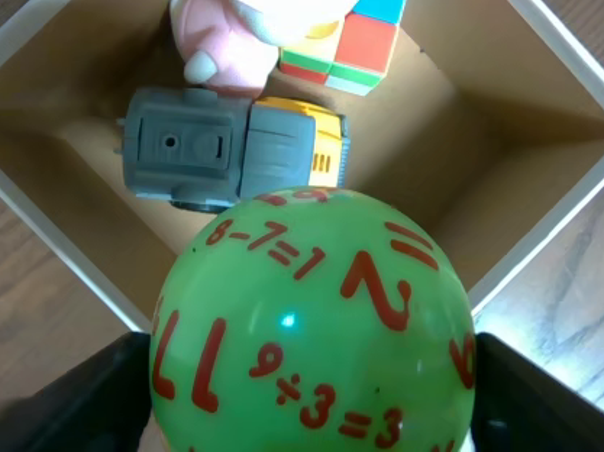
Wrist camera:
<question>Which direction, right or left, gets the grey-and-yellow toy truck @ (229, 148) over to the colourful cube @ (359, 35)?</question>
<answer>right</answer>
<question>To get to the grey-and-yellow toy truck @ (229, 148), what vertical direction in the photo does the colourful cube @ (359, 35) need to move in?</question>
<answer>down</answer>
